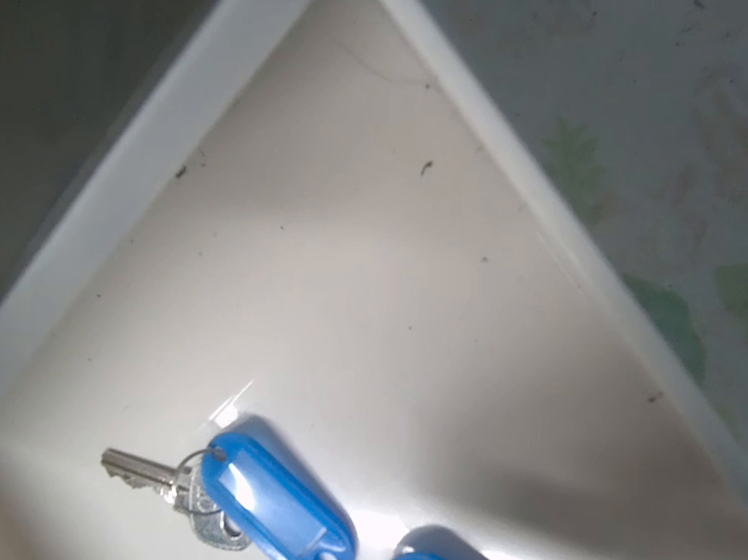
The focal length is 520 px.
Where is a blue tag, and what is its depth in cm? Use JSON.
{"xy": [262, 486], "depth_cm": 13.7}
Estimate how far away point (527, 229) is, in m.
0.115
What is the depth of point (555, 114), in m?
0.180
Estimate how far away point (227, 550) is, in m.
0.151
